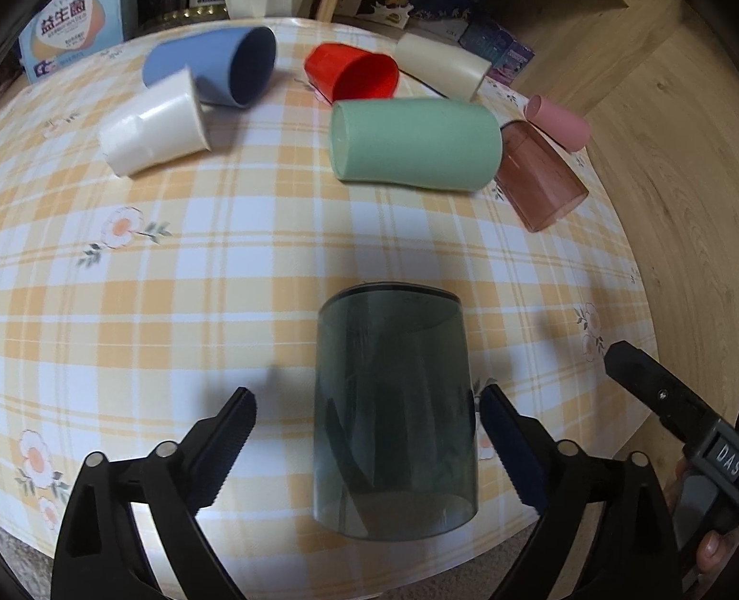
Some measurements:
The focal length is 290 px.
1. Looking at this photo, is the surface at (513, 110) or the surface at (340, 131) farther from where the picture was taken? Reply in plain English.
The surface at (513, 110) sits farther back.
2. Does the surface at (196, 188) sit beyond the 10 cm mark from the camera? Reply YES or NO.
YES
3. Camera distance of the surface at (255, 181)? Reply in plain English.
17.1 cm.
